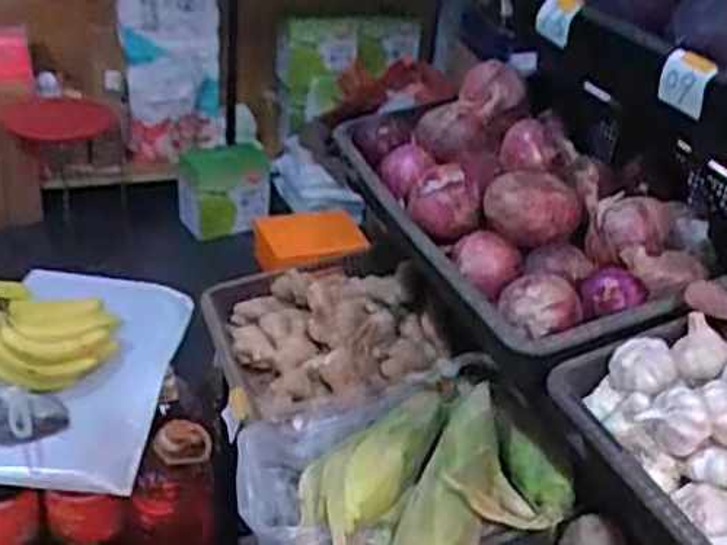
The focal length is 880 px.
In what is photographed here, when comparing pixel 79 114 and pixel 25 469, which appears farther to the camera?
pixel 79 114

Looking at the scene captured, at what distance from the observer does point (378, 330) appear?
48.51 inches

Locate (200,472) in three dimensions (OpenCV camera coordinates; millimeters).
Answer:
(-289, 355, 1564)

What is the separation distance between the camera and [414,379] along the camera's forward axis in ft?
3.848

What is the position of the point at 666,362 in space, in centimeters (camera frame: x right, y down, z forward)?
(27.2, 8.0, 78.1)

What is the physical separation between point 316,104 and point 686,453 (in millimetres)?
2131

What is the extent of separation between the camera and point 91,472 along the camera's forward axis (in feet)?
4.721

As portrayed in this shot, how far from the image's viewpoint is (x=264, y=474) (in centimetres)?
102.8

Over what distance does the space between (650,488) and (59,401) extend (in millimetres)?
1086

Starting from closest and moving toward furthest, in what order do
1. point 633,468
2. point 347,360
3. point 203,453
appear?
point 633,468 < point 347,360 < point 203,453

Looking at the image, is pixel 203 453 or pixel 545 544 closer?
pixel 545 544

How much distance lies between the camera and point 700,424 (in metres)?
0.726

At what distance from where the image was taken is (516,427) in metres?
0.993

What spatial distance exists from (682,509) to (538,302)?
0.869ft

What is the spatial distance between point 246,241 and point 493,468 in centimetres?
178.3

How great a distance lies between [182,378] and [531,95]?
2.896 feet

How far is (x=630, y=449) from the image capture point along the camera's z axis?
0.772 metres

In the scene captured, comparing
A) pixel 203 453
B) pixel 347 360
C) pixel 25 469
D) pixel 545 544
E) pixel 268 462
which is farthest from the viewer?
pixel 203 453

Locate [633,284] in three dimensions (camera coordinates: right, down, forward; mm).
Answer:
(279, 13, 902)

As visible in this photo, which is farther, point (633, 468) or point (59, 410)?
point (59, 410)

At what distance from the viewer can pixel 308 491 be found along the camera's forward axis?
3.255 ft

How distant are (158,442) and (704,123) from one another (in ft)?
3.493

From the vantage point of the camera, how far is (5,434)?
1427mm
